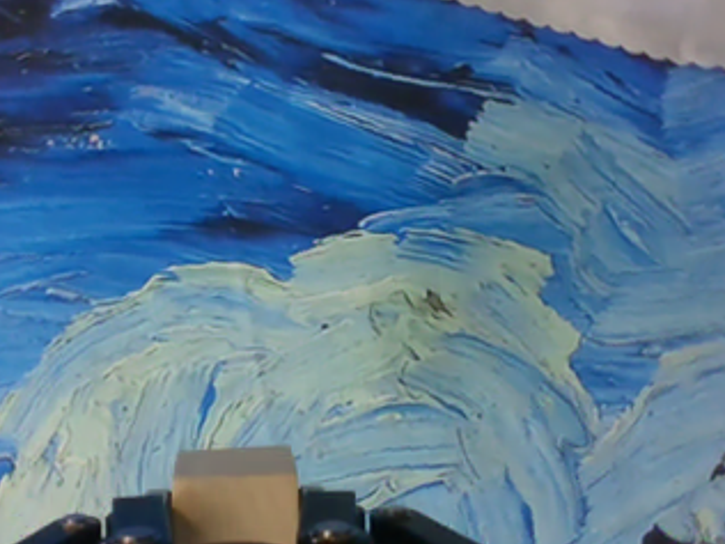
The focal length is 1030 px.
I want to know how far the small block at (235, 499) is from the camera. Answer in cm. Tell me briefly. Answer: Roughly 14.3 centimeters.
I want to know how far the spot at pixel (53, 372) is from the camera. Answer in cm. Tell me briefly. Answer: Roughly 34.3 centimeters.
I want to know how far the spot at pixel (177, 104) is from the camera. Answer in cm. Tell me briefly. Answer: Roughly 33.6 centimeters.
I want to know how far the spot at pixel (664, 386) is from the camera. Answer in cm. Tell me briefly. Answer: Roughly 37.0 centimeters.
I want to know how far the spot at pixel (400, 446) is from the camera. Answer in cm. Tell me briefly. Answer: Roughly 36.2 centimeters.
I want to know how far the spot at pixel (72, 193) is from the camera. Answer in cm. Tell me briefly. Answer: Roughly 33.6 centimeters.
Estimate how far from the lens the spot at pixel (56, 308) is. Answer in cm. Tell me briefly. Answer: It's roughly 34.0 centimeters from the lens.
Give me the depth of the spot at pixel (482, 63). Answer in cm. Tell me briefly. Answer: 34.6 centimeters.
